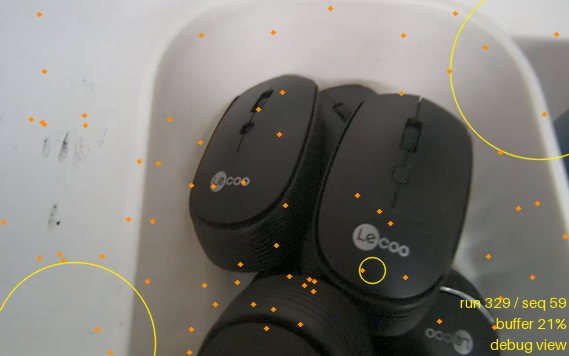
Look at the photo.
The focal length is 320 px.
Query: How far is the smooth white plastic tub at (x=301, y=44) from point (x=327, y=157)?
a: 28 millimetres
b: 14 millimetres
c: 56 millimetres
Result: c: 56 millimetres
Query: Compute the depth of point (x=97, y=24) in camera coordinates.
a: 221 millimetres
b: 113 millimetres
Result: a: 221 millimetres
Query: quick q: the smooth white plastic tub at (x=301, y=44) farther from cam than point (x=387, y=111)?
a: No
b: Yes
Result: b: Yes
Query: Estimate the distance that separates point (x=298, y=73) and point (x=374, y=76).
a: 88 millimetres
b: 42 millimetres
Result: b: 42 millimetres
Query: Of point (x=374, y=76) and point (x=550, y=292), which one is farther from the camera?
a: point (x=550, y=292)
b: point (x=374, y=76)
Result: b: point (x=374, y=76)
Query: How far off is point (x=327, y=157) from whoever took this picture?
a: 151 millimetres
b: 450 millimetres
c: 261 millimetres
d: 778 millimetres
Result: a: 151 millimetres
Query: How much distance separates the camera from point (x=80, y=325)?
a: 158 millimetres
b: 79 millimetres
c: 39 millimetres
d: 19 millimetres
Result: a: 158 millimetres
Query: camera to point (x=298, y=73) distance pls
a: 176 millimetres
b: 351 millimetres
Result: a: 176 millimetres
